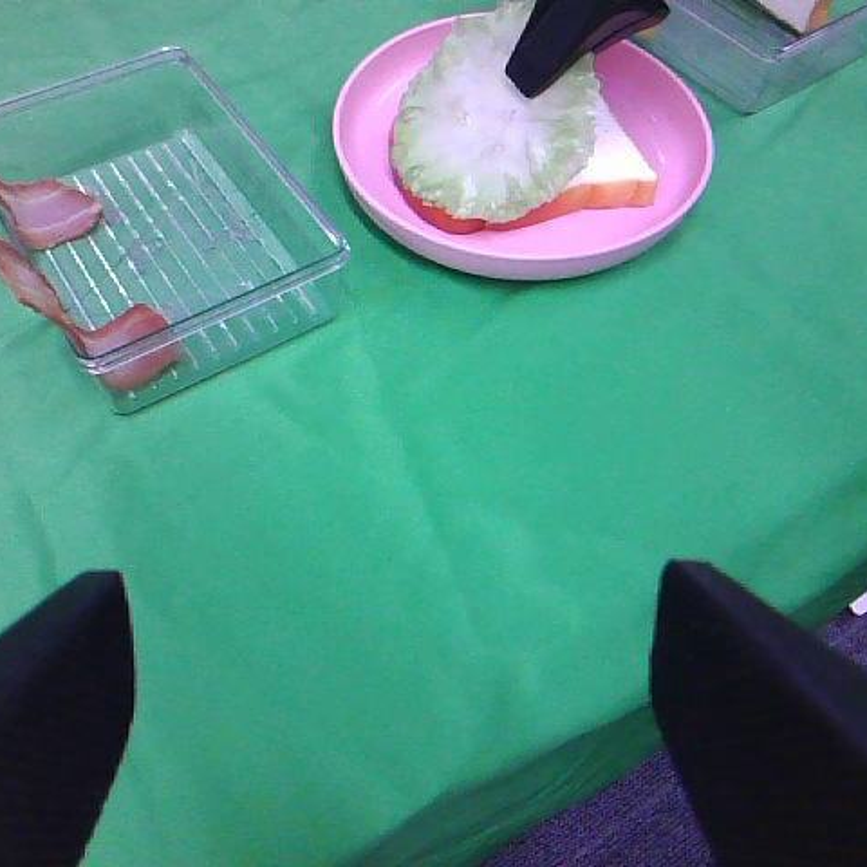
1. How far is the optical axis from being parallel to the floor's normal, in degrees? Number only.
33
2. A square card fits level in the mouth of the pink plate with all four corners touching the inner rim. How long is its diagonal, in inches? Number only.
7.9
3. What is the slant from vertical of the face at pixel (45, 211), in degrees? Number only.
78
